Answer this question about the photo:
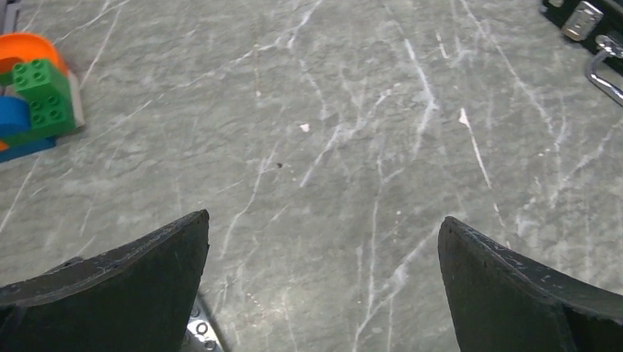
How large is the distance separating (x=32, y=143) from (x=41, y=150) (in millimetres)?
14

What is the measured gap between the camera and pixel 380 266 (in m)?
0.375

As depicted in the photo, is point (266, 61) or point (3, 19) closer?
point (266, 61)

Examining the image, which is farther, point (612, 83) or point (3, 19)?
point (3, 19)

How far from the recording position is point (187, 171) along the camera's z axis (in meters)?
0.419

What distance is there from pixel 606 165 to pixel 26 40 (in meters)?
0.635

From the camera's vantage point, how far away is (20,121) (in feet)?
1.272

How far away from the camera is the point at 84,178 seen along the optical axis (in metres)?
0.419

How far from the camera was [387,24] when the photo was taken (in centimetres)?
48.7

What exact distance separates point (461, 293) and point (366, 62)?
385 mm

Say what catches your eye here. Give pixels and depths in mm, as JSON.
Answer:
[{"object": "table", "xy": [322, 229], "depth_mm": 391}]

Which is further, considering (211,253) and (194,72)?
(194,72)

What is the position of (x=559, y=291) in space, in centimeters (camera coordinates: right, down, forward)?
(5.0, 2.3, 7.6)

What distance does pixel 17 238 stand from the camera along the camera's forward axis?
39.7 centimetres

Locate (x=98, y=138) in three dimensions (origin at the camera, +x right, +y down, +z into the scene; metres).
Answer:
(-0.225, -0.040, 0.436)

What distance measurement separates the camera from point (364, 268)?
0.375 meters

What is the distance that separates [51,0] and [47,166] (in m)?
0.231

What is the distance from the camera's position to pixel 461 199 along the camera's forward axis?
39.8 cm
